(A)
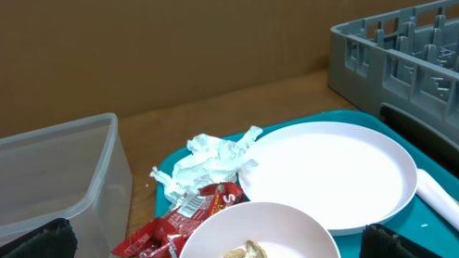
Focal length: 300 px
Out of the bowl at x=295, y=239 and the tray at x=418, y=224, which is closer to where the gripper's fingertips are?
the bowl
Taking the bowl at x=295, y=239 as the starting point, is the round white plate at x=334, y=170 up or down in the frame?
up
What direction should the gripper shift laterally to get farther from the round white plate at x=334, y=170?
left
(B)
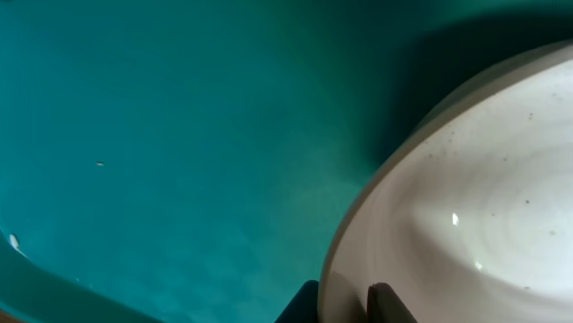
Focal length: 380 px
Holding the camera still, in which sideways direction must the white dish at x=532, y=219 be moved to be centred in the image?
left
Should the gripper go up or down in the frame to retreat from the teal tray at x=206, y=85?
down
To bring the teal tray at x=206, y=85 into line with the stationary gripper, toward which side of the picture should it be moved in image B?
right
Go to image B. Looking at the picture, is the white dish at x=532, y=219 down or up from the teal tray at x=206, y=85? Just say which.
down
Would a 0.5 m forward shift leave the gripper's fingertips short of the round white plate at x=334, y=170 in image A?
no
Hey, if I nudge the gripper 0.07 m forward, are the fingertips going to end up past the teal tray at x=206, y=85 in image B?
yes
